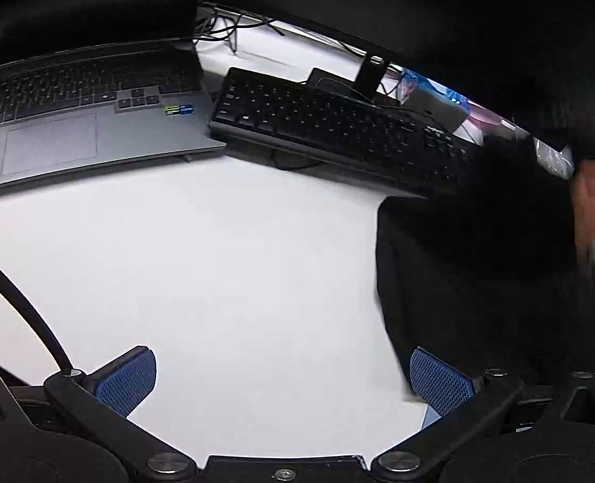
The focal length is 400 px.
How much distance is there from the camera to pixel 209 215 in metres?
0.405

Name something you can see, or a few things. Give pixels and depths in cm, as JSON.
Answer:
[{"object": "keyboard", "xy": [334, 132], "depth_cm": 48.7}, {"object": "white desk", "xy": [202, 270], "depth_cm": 37.2}, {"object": "black garment", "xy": [483, 280], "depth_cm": 44.2}]

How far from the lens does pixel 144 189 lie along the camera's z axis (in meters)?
0.400

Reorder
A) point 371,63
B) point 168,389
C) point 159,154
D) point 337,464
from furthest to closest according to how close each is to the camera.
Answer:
1. point 371,63
2. point 159,154
3. point 168,389
4. point 337,464

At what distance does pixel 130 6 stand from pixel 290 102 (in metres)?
0.277

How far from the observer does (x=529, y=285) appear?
1.495ft

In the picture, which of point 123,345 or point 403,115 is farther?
point 403,115

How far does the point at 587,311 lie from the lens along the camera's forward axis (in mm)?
463

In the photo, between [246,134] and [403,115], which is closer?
[246,134]

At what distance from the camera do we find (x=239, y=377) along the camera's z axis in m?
0.328

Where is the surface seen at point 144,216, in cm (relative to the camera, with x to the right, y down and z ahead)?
(-15.7, -2.7, 38.4)

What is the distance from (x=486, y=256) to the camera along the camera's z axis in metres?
0.465

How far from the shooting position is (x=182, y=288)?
357 millimetres

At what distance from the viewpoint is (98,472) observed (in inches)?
2.04

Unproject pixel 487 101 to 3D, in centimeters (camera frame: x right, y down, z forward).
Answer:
(26.0, -19.3, 47.1)

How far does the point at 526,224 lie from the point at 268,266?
0.388 metres

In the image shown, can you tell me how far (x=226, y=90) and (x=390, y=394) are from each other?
40.6 cm

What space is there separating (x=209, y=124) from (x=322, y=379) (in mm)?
306
